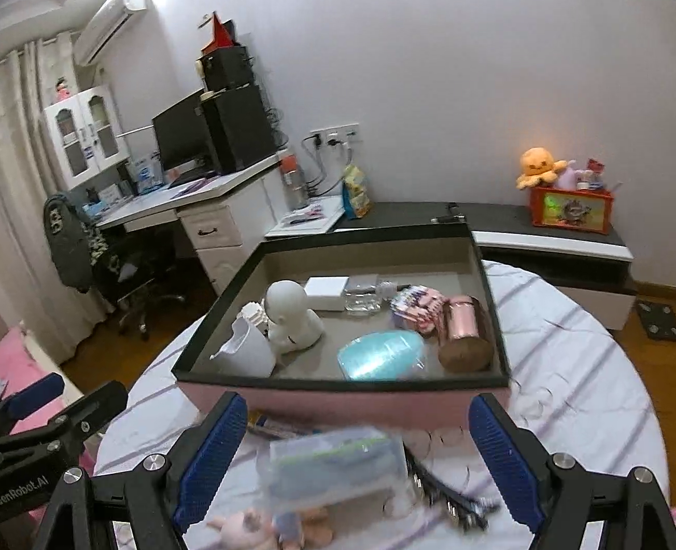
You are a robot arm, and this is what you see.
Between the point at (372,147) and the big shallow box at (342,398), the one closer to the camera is the big shallow box at (342,398).
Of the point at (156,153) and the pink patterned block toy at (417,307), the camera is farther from the point at (156,153).
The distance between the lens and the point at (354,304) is 0.35 m.
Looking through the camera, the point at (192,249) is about 2.30 m away.
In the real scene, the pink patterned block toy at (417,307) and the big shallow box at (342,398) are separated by 0.13 m, point to point.
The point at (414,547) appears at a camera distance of 0.14 m.
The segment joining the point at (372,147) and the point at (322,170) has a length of 0.28 m.
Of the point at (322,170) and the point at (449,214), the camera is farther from the point at (322,170).
